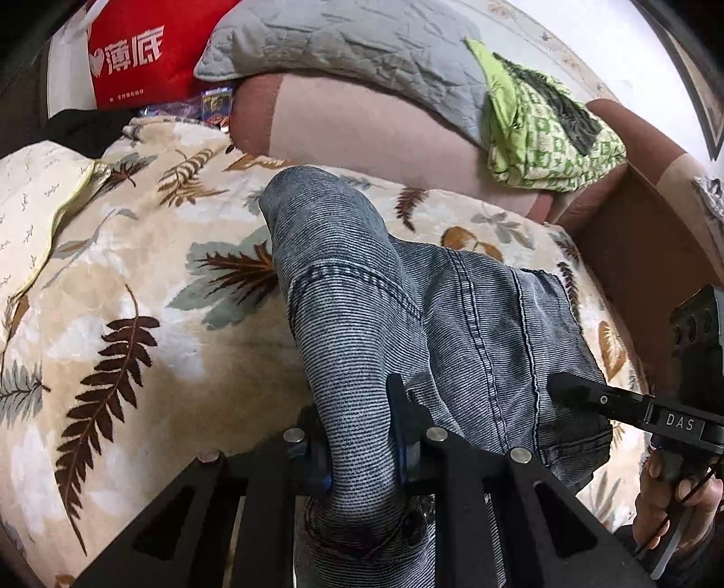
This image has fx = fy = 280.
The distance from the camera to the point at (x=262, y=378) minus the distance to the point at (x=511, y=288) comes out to 36 millimetres.
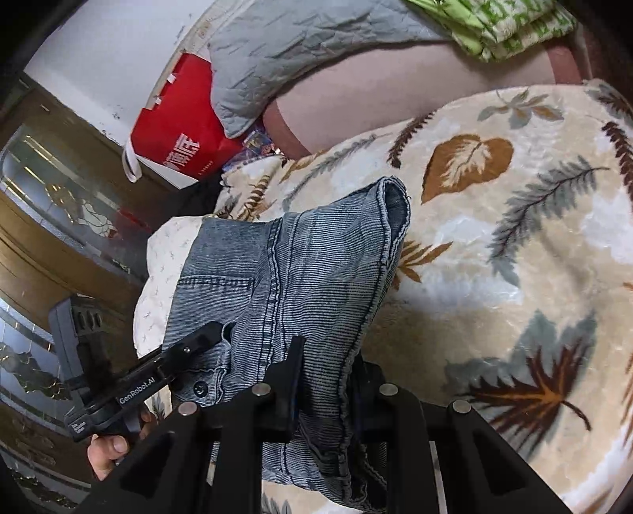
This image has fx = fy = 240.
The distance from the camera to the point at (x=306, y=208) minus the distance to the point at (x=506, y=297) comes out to 254 millimetres.
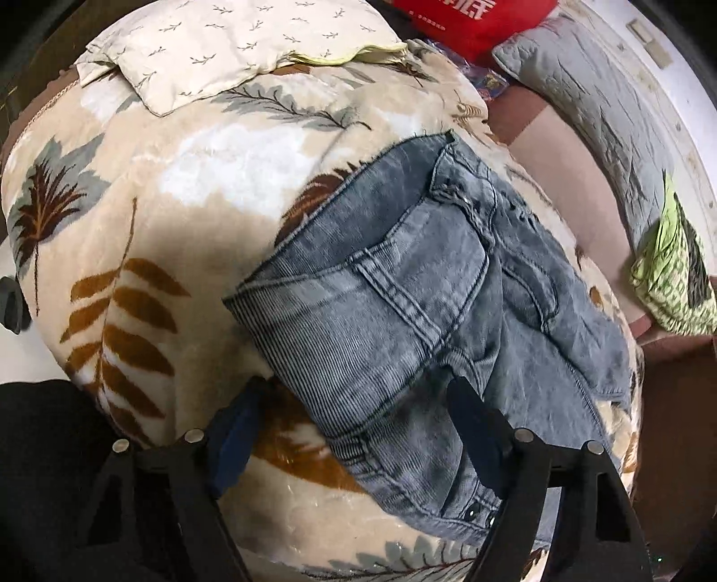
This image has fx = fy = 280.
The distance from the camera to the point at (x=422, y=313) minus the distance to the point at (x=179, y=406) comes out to 38 millimetres.
